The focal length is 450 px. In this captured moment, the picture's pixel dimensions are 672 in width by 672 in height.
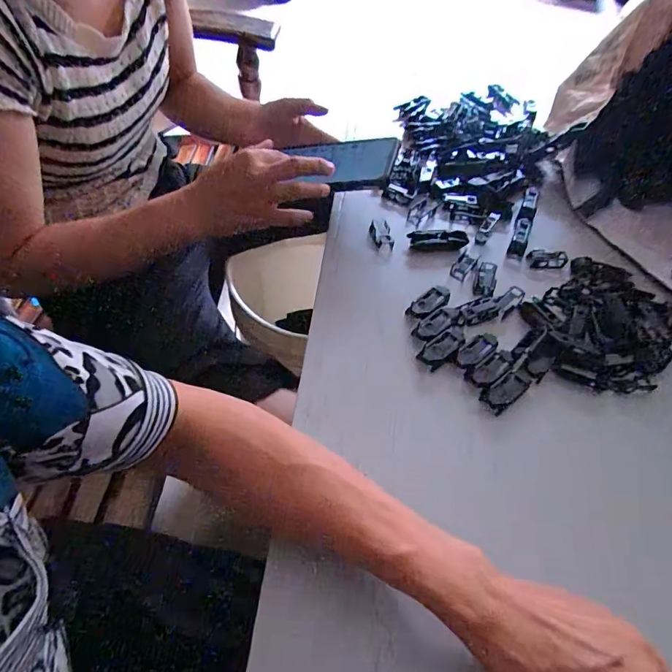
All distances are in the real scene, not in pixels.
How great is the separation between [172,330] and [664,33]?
64.8cm

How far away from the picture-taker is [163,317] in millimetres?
540

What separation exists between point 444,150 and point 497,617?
21.53 inches

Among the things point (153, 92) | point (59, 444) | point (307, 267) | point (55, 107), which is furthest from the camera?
point (307, 267)

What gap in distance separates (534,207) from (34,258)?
0.573 meters

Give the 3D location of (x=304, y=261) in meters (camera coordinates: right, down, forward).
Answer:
(-0.062, -0.149, 0.909)

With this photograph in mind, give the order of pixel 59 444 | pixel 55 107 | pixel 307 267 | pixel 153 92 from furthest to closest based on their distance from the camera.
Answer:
pixel 307 267 > pixel 153 92 > pixel 55 107 > pixel 59 444

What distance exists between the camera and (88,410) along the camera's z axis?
233 millimetres

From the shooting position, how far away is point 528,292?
477mm

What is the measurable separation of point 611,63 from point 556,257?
1.113ft

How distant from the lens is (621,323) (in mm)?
444

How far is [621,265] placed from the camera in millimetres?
508

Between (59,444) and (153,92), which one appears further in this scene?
(153,92)

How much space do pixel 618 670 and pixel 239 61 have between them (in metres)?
1.125

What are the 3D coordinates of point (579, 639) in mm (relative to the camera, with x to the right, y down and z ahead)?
(128, 160, 239)

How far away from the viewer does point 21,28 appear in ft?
1.155

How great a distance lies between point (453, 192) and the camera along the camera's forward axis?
0.562m

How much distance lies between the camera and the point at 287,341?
2.253ft

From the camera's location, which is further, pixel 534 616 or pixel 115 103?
pixel 115 103

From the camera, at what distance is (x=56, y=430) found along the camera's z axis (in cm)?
22.3

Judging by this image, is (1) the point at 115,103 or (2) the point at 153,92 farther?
(2) the point at 153,92

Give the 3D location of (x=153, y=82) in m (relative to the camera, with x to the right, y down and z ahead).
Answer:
(-0.215, -0.297, 0.531)

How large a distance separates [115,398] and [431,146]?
532 millimetres
